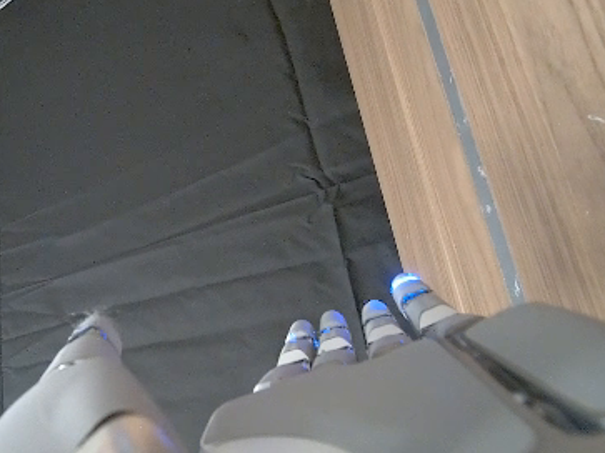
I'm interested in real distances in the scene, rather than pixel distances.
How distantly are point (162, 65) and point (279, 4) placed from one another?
0.261 m

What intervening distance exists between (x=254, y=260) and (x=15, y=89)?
77.5 centimetres

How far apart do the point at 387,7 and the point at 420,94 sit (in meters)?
0.092

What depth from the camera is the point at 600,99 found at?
18.0 centimetres

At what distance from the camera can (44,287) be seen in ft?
2.333

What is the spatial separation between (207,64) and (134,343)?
1.775 feet

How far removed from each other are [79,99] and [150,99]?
19.9 centimetres

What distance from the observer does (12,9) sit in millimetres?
929

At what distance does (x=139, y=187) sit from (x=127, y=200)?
0.120 ft

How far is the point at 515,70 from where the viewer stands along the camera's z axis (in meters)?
0.228

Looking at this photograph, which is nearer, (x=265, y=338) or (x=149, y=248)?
(x=265, y=338)

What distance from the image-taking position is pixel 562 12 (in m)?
0.191

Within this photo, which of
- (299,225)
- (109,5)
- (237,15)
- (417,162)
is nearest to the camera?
(417,162)

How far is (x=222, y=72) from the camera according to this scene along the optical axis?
754 mm

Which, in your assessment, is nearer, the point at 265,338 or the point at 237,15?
the point at 265,338

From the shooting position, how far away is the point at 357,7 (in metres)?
0.480

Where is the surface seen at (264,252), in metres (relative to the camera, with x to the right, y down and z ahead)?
(-0.073, 0.044, 0.670)

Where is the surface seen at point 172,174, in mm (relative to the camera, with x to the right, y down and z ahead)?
(-268, -99, 731)

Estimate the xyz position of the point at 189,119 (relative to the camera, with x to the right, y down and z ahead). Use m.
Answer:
(-0.235, -0.201, 0.749)

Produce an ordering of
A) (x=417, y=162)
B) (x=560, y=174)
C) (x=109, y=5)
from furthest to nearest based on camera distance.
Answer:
(x=109, y=5) → (x=417, y=162) → (x=560, y=174)

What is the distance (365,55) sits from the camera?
48.8cm

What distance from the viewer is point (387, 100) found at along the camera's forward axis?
0.442m

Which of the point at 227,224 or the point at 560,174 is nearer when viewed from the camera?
the point at 560,174
